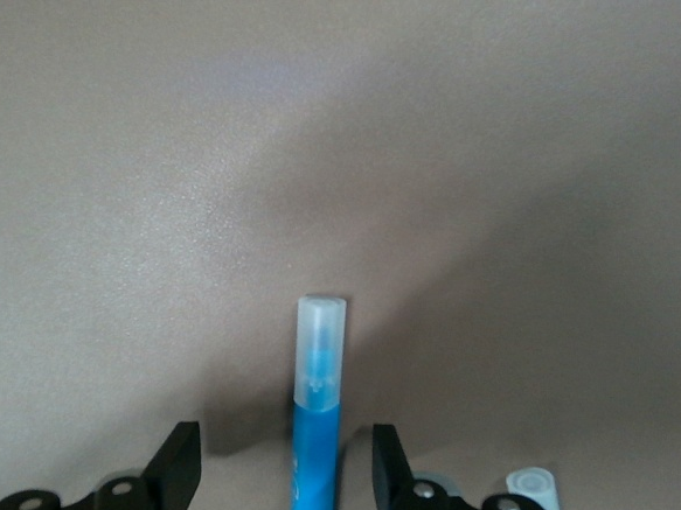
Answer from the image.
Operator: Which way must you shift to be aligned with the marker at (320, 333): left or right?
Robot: Right, that's it.
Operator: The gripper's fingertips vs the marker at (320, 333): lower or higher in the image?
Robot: The gripper's fingertips are lower in the image.
